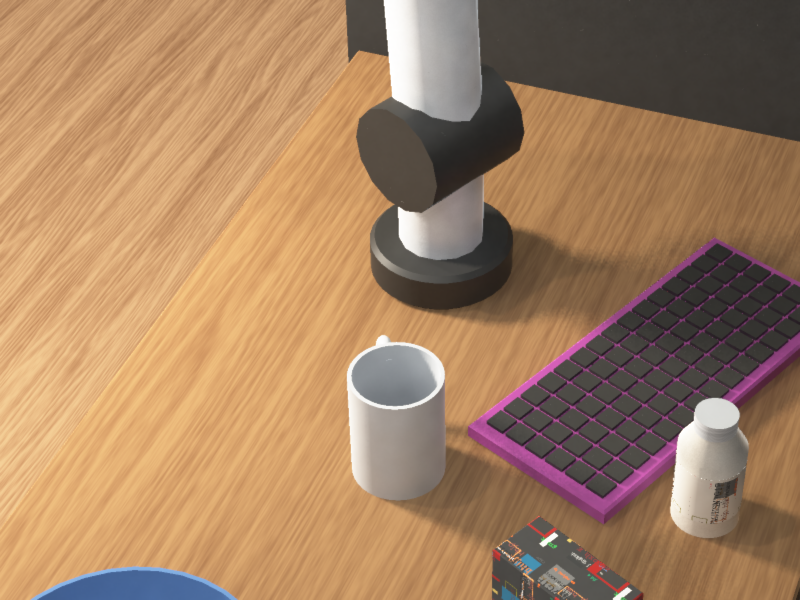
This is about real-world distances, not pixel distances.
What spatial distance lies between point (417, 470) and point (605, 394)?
166 mm

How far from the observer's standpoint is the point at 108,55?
3082 mm

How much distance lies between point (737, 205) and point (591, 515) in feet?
1.271

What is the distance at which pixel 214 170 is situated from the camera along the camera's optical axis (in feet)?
9.307

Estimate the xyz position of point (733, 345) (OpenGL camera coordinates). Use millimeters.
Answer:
(257, -35, -1435)

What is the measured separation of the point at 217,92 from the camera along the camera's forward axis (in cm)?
299.4

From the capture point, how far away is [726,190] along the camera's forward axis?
1609 millimetres

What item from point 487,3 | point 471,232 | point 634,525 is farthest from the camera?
point 487,3

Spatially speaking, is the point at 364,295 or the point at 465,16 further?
the point at 364,295

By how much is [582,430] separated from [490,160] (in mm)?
226

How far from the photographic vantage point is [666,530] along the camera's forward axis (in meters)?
1.316

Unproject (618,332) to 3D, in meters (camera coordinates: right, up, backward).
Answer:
(0.170, -0.025, -1.449)

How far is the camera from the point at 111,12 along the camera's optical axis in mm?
3182

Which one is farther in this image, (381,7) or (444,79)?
(381,7)

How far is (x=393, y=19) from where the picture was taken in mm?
1369

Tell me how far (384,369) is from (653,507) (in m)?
0.216

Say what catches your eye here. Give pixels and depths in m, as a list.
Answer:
- keyboard [647, 379]: 1.408 m

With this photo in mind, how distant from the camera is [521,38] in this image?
5.594ft
